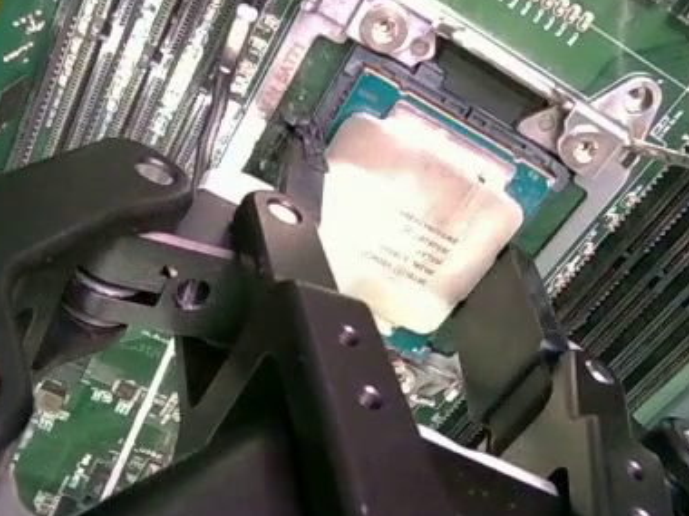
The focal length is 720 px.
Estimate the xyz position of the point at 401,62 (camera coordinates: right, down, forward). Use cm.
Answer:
(1.1, -3.8, 13.9)

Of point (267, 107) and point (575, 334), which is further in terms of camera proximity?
point (575, 334)

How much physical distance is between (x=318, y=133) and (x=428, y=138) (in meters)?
0.02

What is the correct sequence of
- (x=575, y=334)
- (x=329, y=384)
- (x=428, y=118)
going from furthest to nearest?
(x=575, y=334) → (x=428, y=118) → (x=329, y=384)

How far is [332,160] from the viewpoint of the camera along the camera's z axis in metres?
0.14

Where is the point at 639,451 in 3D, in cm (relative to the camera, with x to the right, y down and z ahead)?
(4.2, 2.8, 10.1)

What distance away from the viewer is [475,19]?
136 millimetres

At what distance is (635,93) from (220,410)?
10.1 centimetres

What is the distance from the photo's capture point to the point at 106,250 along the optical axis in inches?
3.97

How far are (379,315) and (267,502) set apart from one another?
0.09 metres

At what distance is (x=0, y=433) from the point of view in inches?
2.49

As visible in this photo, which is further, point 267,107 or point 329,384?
point 267,107

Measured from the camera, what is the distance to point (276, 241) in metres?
0.10

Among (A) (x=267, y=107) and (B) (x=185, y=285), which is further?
(A) (x=267, y=107)

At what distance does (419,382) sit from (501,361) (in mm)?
47

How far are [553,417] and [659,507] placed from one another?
0.02m

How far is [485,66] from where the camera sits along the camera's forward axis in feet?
0.46

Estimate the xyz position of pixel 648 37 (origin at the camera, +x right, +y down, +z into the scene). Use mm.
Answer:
(58, -42, 136)

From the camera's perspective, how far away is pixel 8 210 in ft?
0.29

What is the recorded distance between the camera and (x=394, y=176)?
0.14 meters

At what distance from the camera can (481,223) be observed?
147 millimetres

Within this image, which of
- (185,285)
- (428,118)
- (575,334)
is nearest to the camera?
(185,285)

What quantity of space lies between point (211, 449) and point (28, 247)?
32mm
